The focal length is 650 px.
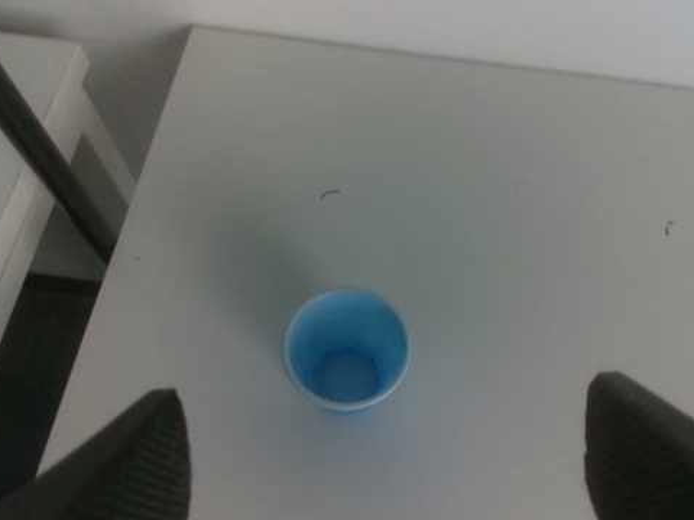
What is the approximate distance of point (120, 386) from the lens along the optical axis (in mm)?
436

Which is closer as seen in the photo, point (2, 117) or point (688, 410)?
point (2, 117)

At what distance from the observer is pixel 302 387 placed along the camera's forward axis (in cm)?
35.5

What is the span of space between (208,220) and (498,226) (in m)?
0.216

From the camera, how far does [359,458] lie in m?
0.411

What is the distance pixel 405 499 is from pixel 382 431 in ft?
0.142

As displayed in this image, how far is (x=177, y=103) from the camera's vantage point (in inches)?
21.41

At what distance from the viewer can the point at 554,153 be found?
0.513 m

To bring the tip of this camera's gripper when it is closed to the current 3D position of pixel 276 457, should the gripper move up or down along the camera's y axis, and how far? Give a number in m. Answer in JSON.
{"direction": "down", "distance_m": 0.095}

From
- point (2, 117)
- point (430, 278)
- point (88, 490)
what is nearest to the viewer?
point (88, 490)

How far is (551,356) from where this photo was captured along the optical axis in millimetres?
439

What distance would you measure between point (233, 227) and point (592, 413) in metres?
0.400

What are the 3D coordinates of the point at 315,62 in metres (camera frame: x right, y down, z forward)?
(-0.026, -0.168, 0.561)

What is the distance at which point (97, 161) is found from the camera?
0.614 meters

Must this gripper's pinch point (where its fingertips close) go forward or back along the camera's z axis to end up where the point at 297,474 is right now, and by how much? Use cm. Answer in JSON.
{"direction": "forward", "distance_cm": 29.0}

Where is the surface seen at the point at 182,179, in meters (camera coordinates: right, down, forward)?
(-0.125, -0.061, 0.509)

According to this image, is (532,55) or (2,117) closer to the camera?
(2,117)

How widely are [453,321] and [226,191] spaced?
0.650ft

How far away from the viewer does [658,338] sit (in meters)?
0.442

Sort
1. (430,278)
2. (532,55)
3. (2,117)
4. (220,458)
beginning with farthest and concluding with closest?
(532,55), (430,278), (220,458), (2,117)

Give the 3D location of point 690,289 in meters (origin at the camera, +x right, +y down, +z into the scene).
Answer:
(0.245, 0.021, 0.458)

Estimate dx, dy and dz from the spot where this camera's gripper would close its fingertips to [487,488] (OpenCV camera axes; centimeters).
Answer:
(7.8, 11.3, 28.3)

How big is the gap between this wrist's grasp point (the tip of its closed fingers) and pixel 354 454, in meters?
0.309

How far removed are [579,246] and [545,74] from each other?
16.5cm

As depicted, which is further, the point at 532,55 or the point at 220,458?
the point at 532,55

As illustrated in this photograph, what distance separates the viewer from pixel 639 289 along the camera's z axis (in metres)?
0.459

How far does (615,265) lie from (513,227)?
77 millimetres
